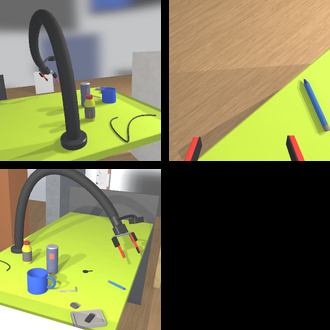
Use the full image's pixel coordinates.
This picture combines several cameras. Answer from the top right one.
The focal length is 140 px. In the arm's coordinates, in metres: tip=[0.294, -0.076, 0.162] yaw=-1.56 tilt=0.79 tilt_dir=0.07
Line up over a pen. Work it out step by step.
Pen: pixel (316, 106)
Where the gripper would land if lowered vertically: (247, 136)
Error right in the image ≈ 0.119 m
Error up in the image ≈ 0.046 m
Image right, in the arm's axes = (cos(yaw), sin(yaw)) = (cos(-1.56), sin(-1.56)) = (0.011, -1.000)
Image up, in the arm's axes = (-sin(yaw), cos(yaw)) = (1.000, 0.011)
Move = error right × image right + error up × image up = 0.119 × (0.011, -1.000) + 0.046 × (1.000, 0.011) = (0.047, -0.118) m
New position = tip + move = (0.294, -0.076) + (0.047, -0.118) = (0.341, -0.194) m
Distance to move = √(0.047² + (-0.118)²) = 0.127 m
Already lined up (within 0.02 m)? 0.127 ≥ 0.02, so no
